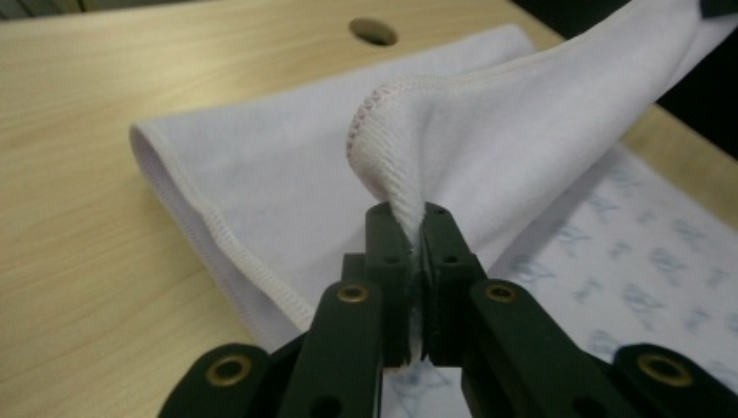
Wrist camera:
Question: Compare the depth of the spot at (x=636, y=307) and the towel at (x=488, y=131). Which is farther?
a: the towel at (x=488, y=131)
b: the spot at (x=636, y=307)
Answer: b

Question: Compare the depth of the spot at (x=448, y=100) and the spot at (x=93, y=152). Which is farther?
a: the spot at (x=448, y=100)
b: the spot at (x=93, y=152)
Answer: b

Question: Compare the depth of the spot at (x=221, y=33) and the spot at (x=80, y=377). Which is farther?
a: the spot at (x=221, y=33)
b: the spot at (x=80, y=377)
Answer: a

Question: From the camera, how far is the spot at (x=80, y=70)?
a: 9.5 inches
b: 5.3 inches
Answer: a

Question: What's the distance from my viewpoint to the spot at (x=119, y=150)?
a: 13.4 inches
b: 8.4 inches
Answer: b

